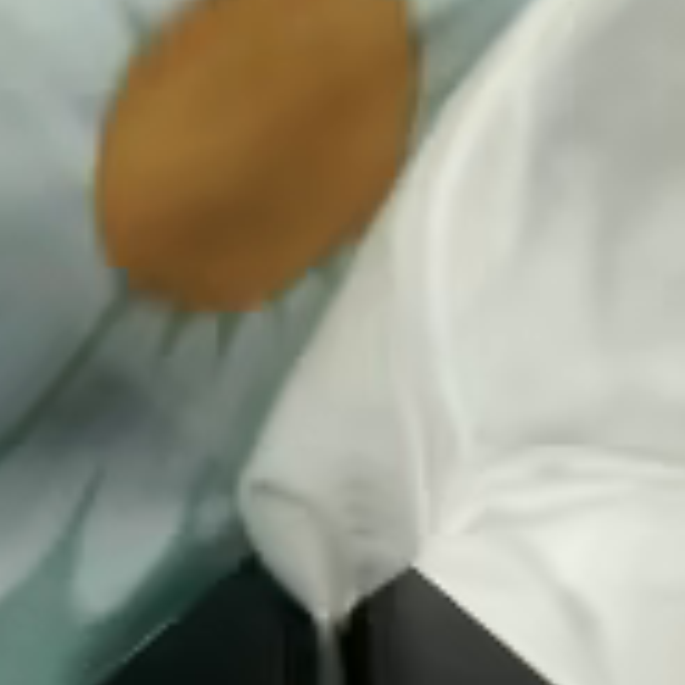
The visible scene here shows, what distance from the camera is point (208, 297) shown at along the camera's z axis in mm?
148

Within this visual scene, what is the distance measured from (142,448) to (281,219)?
3.2cm

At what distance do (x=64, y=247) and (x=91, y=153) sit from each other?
0.034 ft

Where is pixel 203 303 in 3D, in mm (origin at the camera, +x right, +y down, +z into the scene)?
(-15, -4, 148)

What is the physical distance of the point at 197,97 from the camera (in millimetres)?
132

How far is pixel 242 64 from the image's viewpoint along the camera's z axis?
5.22 inches

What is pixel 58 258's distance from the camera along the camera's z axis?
13.3 cm

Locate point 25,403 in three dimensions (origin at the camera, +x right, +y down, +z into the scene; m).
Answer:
(-0.033, 0.006, 0.141)

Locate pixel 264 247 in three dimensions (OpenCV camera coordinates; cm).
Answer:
(-0.9, -1.0, 14.8)

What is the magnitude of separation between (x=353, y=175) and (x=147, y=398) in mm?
34

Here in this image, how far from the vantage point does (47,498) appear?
5.96 inches

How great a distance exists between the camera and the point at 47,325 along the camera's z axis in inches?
5.40

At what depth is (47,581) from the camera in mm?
160

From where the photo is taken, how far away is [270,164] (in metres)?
0.142

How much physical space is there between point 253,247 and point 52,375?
0.026 meters

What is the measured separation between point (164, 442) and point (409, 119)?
47mm

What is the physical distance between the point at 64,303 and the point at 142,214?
12mm

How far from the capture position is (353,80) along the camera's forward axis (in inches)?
5.60
